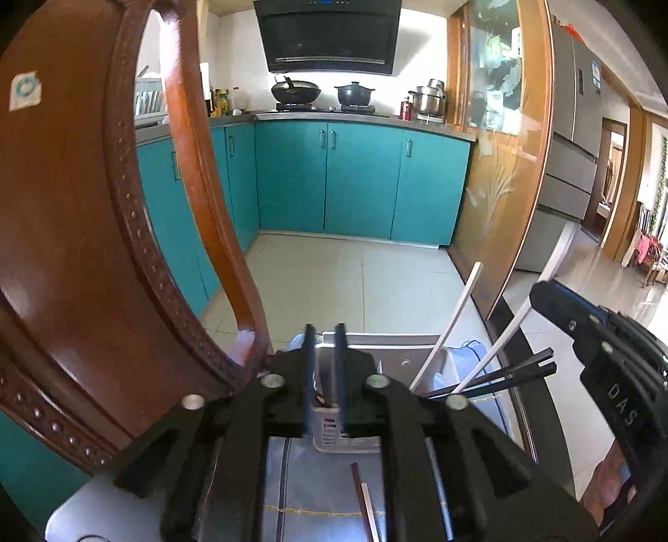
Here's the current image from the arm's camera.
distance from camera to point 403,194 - 1.46 meters.
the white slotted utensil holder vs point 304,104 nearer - The white slotted utensil holder.
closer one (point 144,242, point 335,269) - Point 144,242.
